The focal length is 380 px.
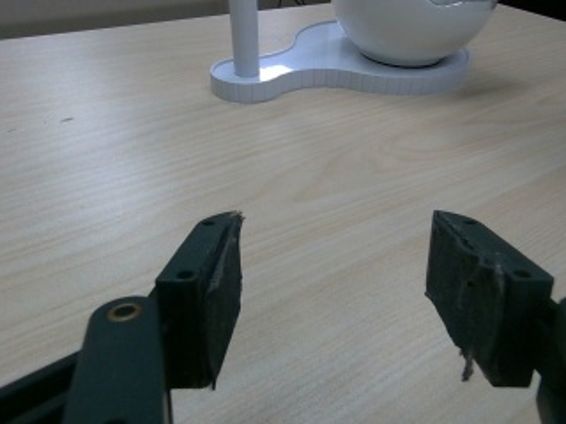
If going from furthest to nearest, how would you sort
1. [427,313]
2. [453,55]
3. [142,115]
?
[453,55] → [142,115] → [427,313]

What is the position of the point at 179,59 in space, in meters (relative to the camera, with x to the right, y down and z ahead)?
(-0.096, -0.143, 0.361)

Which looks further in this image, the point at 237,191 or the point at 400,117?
the point at 400,117

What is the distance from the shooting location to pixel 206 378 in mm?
74

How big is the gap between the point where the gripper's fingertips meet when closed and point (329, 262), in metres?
0.064

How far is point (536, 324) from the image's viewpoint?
6.7 cm

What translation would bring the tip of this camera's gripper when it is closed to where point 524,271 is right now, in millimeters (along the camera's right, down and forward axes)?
(29, 5, -42)

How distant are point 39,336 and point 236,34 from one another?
23.0cm

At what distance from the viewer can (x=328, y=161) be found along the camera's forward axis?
0.235 meters

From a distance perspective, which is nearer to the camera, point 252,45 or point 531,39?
point 252,45

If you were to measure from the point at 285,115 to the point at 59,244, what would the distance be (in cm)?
16.8

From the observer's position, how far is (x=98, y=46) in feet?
1.239

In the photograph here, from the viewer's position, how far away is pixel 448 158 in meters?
0.243

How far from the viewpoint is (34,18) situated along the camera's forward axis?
51.30 inches

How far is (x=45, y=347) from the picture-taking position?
0.139m

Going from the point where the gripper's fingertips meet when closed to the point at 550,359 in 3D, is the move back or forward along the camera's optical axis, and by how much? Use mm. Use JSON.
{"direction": "back", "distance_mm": 48}

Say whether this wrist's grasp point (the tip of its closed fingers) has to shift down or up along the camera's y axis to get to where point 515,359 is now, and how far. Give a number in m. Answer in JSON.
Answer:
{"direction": "down", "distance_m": 0.022}

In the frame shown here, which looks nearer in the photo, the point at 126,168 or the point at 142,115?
the point at 126,168

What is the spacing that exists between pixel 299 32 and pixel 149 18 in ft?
4.352

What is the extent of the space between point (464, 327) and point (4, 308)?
0.163 meters

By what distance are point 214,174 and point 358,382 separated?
139 mm

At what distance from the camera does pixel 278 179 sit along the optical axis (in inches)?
8.68

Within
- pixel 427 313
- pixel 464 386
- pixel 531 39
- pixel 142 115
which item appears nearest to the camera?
pixel 464 386

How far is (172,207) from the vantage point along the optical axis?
20.0cm

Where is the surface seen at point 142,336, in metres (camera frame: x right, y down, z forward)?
(-0.022, 0.020, 0.062)

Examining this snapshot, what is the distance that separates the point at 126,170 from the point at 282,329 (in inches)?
5.37

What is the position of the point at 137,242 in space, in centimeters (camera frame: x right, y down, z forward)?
(-6.7, 1.4, 18.0)
